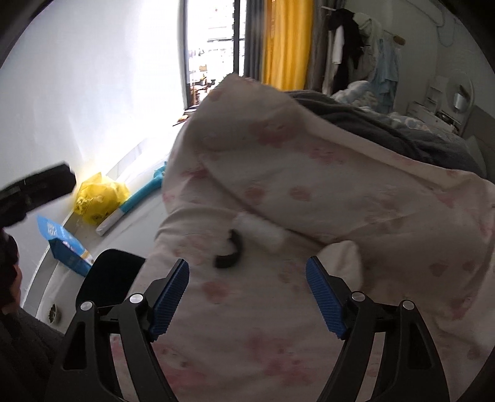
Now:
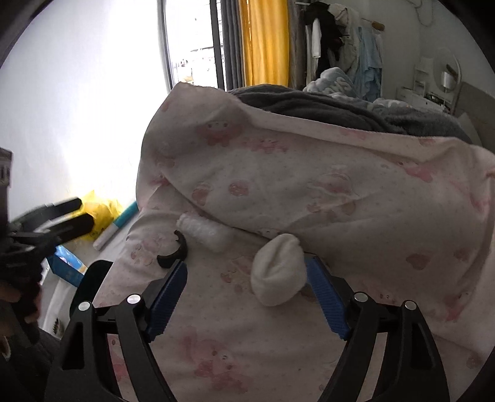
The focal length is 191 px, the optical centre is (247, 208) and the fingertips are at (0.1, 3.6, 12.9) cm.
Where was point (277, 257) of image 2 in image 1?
[343, 261]
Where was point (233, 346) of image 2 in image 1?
[298, 342]
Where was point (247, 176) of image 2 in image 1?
[307, 182]
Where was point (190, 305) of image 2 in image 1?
[252, 305]
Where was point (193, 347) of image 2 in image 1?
[260, 346]
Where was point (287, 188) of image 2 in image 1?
[347, 199]
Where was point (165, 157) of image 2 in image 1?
[207, 149]
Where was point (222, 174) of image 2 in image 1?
[280, 176]
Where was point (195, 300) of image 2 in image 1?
[257, 300]
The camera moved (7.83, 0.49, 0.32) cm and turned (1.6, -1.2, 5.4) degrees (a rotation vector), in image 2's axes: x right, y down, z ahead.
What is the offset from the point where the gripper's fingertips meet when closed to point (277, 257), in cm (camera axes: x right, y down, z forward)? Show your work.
In image 1: (343, 261)
Lens distortion: too large to triangulate
Depth: about 16.1 cm
Right of the camera = (x - centre x) * depth / focal length = (277 - 247) * 16.1 / 191 = 2.5 cm
Down from the camera = (y - centre y) * depth / focal length = (257 - 208) * 16.1 / 191 = 4.1 cm
Offset = (right, down, depth) - fingertips = (2.5, 4.1, 16.1) - (0.1, 3.6, 12.9) = (2.4, 0.5, 3.2) cm
Would the fingertips close on that exact spot? no
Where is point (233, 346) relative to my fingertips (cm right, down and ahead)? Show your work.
In image 1: (298, 342)
Lens distortion: too large to triangulate
Depth: about 14.1 cm
Right of the camera: about -1.2 cm
Down from the camera: about 12.6 cm
Offset = (right, down, depth) - fingertips = (-1.2, 12.6, 14.1) - (0.1, 3.6, 12.9) = (-1.3, 9.0, 1.2) cm
Would the fingertips close on that exact spot? no
